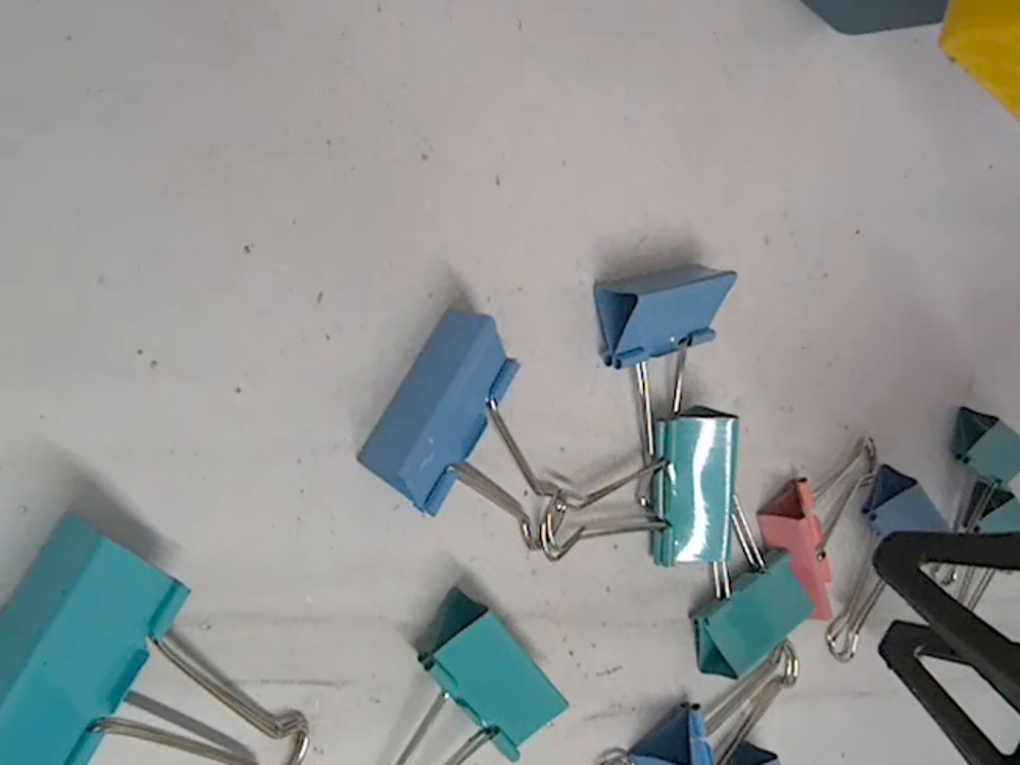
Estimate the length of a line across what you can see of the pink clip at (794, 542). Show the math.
True size ≈ 5.0 cm
Opposite edges: (780, 495), (818, 618)
Size in pixels = √((818 - 780)² + (618 - 495)²) = 129 px
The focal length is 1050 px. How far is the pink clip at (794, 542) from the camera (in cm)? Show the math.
Distance = focal length × true size / size in pixels = 1050 × 5.0 / 129 = 40.7 cm
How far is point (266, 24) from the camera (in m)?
0.265
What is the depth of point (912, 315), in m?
0.476
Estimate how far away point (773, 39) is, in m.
0.390
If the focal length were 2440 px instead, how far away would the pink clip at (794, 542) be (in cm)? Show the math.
Distance = focal length × true size / size in pixels = 2440 × 5.0 / 129 = 94.6 cm
